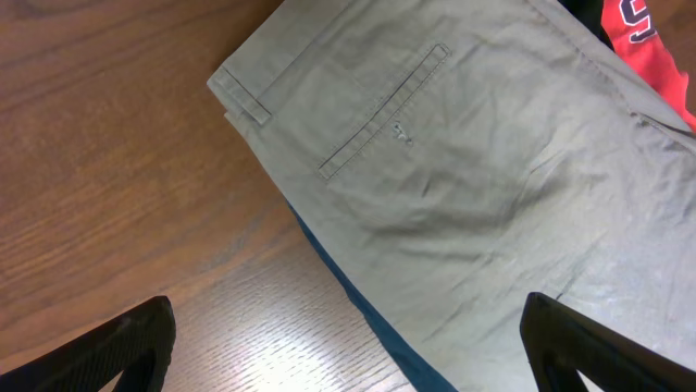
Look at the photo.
For alignment with the welt pocket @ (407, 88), what lateral step should the arm take?
right by 4.7 cm

Test item: indicate whether the red garment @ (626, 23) is located left or right of the gripper.
right

Is the welt pocket still farther away than 13 cm along the line the tool tip is pointing? Answer yes or no.
yes

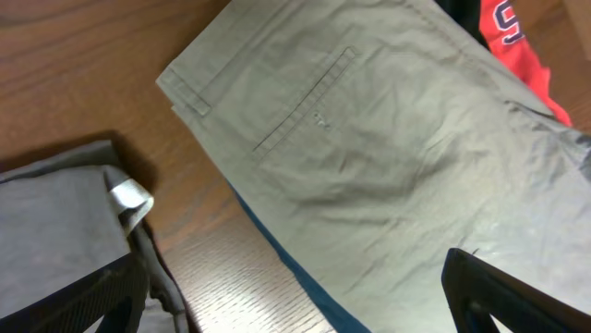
For alignment with the welt pocket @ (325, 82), what lateral step should the arm take?
right by 2.9 cm

Test item: indicate whether the red garment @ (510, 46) is located left or right of the gripper.
right

Is the welt pocket still farther away than 40 cm along the line the tool tip is pointing? Answer yes or no.
no

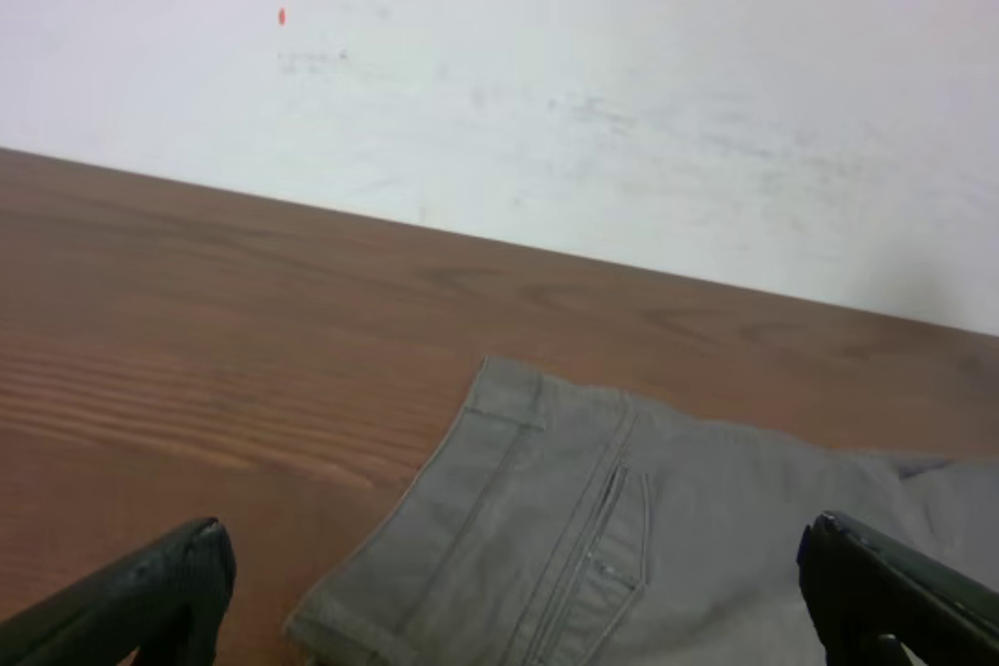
For alignment with the stitched pocket, what lateral step should the arm take?
right by 4.4 cm

Is the stitched pocket still farther away than 8 cm along the line the tool tip is pointing? Answer yes or no.
yes

